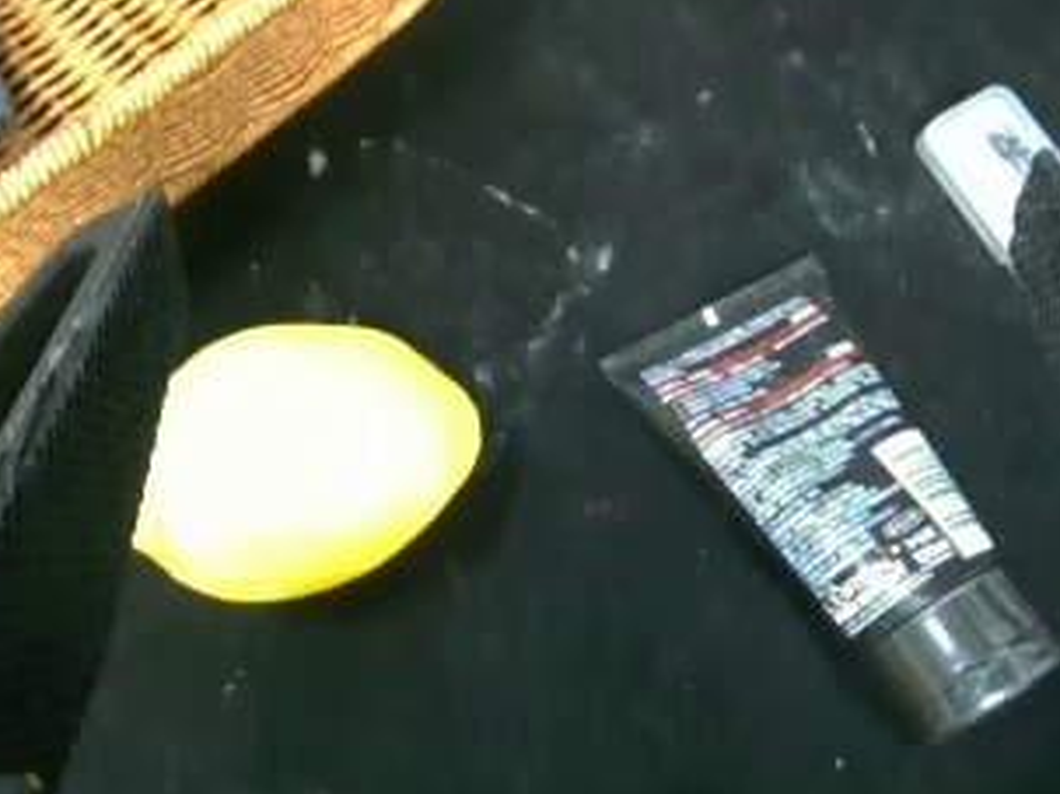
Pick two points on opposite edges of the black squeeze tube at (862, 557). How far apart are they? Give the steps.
True size: about 12.9 cm
Opposite edges: (705, 308), (968, 725)
Size in the image = sqrt((968 - 705)^2 + (725 - 308)^2) = 493 px
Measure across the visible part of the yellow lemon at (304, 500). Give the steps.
True size: about 6.5 cm
Opposite edges: (283, 598), (344, 325)
Size in the image = sqrt((344 - 283)^2 + (598 - 325)^2) = 280 px
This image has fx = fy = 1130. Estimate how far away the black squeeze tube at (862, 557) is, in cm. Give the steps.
Distance from the camera = focal length * true size / size in the image = 1130 * 12.9 / 493 = 29.6 cm
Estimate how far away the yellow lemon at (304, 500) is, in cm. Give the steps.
Distance from the camera = focal length * true size / size in the image = 1130 * 6.5 / 280 = 26.2 cm
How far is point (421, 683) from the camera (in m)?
0.294
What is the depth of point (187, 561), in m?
0.254
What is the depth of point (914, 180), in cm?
36.8
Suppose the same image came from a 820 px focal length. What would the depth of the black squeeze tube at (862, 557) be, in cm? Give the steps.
Distance from the camera = focal length * true size / size in the image = 820 * 12.9 / 493 = 21.5 cm
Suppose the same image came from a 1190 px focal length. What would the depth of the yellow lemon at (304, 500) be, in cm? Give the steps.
Distance from the camera = focal length * true size / size in the image = 1190 * 6.5 / 280 = 27.6 cm
